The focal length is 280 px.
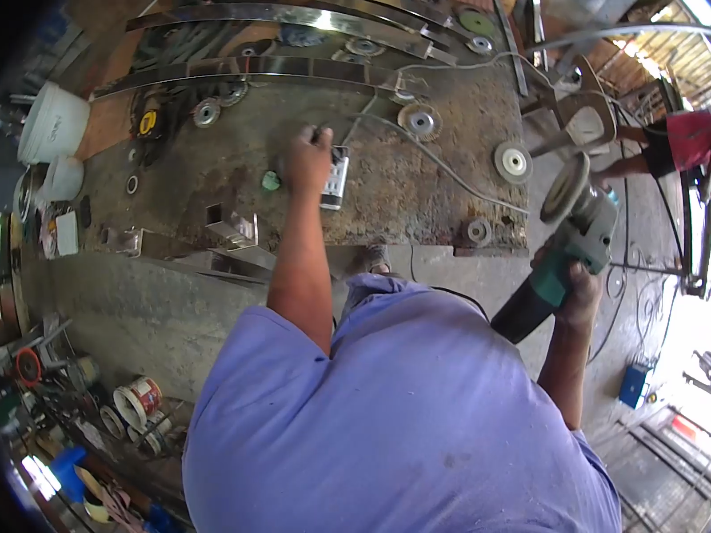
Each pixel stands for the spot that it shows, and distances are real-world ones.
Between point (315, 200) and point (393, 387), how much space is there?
274 mm

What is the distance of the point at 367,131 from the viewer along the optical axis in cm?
51.8

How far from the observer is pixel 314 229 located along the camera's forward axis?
1.242 ft

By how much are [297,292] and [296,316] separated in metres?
0.031

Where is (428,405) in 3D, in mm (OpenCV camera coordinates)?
(54, 106, 184)

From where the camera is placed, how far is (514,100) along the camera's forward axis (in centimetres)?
49.2

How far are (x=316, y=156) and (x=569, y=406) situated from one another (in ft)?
1.747

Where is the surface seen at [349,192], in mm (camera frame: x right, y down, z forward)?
(-14, -148, 536)

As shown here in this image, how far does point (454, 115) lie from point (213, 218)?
0.518 meters

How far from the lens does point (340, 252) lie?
1.271 metres

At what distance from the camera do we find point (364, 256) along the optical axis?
125.2cm

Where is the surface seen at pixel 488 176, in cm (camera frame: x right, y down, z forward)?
(28.2, -19.8, 51.8)

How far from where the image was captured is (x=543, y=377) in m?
0.324

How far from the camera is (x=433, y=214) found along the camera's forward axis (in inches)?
20.99

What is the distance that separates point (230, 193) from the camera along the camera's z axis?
544mm

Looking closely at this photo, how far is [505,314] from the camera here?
34.0cm
